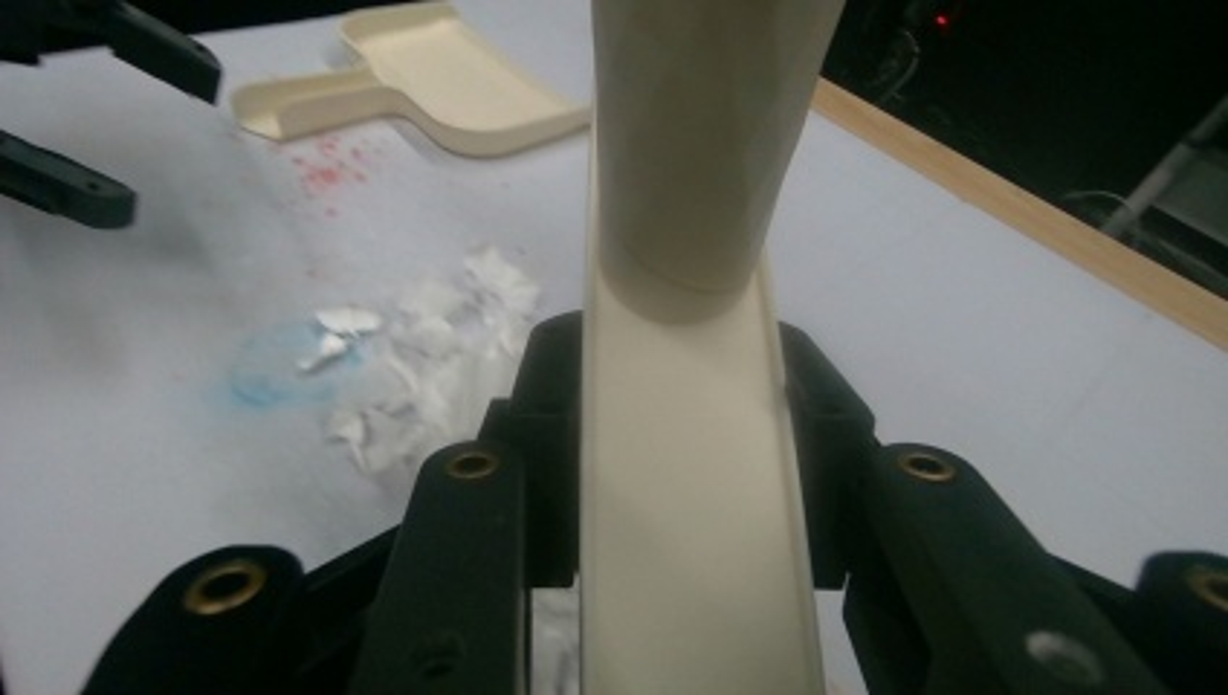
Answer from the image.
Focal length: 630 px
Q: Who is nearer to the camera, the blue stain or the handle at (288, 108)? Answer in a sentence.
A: It looks like the blue stain is nearer.
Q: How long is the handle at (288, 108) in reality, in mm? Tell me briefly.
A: close to 84 millimeters
